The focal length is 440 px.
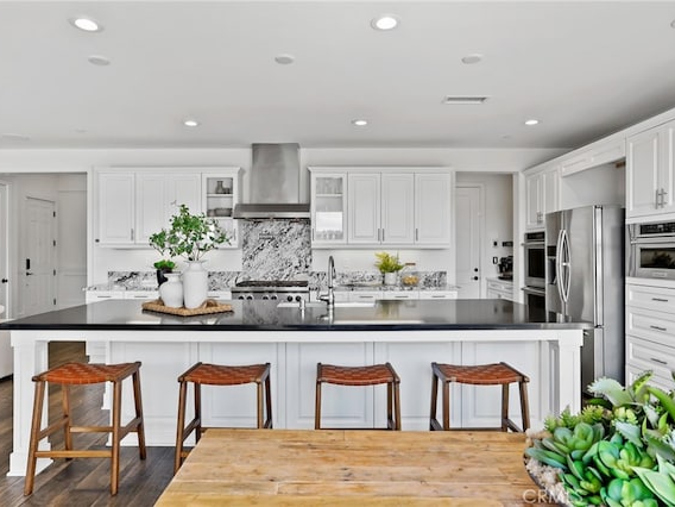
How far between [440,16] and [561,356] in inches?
78.0

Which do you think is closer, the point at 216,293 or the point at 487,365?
the point at 487,365

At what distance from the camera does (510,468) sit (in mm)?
1065

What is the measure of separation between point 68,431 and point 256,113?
2.91 m

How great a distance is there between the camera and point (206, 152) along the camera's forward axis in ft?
18.2

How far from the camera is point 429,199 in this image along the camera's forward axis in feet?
17.4

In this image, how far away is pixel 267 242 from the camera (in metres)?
5.66

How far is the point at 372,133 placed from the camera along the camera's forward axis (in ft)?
15.8

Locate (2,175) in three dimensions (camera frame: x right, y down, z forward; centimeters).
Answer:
(-506, -118, 658)

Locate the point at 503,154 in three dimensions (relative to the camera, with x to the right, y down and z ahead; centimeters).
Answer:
(207, -124, 561)

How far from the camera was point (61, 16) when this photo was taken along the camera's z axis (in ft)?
7.78

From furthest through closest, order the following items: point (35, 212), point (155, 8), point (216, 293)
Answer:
point (35, 212), point (216, 293), point (155, 8)

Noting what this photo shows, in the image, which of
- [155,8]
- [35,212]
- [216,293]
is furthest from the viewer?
[35,212]

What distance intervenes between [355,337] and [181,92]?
246cm

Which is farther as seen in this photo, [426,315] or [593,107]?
[593,107]

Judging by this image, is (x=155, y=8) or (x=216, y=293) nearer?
(x=155, y=8)

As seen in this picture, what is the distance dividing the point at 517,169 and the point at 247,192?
11.2 ft

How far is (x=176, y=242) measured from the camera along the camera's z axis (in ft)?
9.12

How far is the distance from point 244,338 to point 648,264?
316 cm

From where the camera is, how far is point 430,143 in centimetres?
530

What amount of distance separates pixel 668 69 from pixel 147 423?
4356 mm

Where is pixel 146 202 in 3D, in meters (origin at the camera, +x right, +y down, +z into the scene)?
(-2.30, -0.61, 5.28)

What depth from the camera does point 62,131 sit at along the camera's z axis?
182 inches
